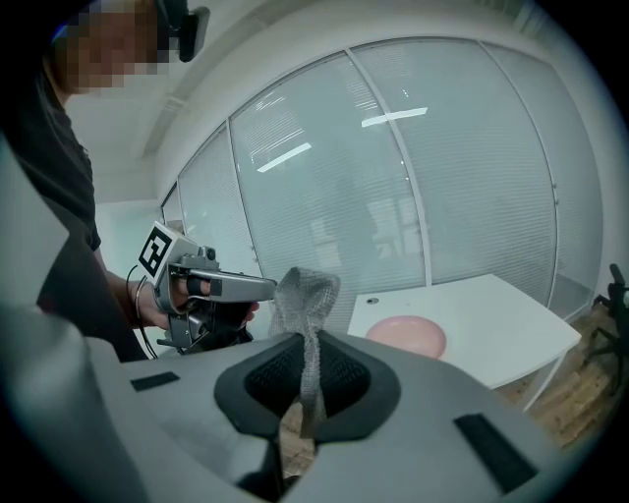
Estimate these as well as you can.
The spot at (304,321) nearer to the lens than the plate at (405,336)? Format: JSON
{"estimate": true}
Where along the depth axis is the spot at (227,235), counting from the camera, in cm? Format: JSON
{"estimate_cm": 111.0}
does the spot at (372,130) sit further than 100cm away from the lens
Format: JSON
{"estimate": false}
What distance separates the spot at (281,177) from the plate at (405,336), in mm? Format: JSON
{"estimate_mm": 1002}
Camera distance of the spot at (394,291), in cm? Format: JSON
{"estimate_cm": 71.8}
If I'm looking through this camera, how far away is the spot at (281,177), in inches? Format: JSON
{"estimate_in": 33.3}
